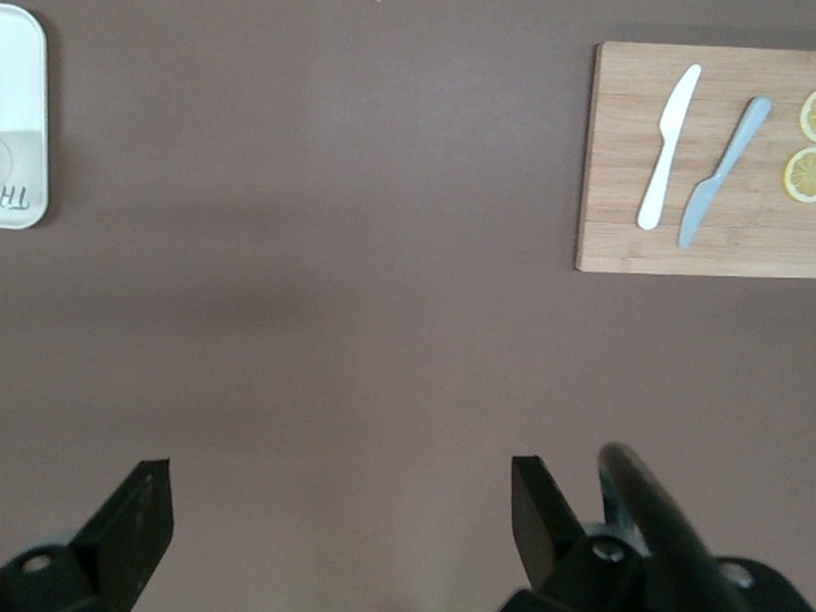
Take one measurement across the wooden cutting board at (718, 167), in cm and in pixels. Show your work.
Physical size ≈ 24.0 cm
Endpoints: (714, 274), (723, 47)
Size in the image = √((723 - 714)² + (274 - 47)²) = 227 px
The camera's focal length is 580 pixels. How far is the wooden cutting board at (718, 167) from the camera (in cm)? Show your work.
Distance = focal length · physical size / size in the image = 580 · 24.0 / 227 = 61.3 cm
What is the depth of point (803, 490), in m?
0.702
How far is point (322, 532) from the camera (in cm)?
68.6
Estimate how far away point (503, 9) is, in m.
0.586
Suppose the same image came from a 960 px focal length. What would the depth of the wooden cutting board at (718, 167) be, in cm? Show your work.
Distance = focal length · physical size / size in the image = 960 · 24.0 / 227 = 101.5 cm
